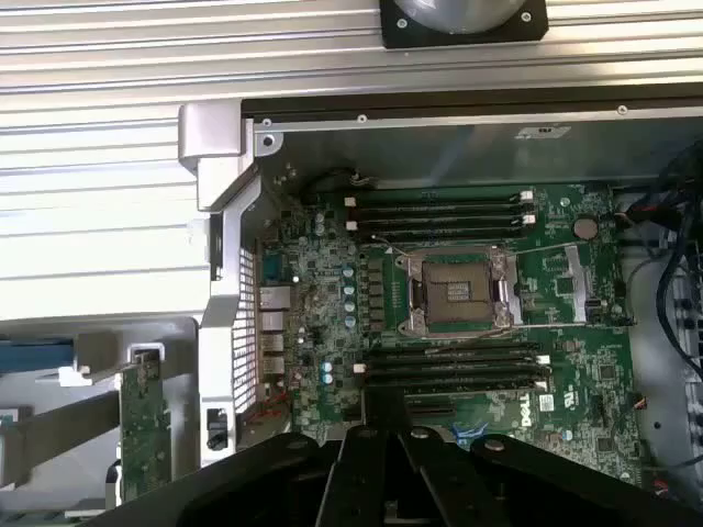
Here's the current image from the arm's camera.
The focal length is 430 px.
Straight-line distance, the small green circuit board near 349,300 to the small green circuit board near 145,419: 18 centimeters.
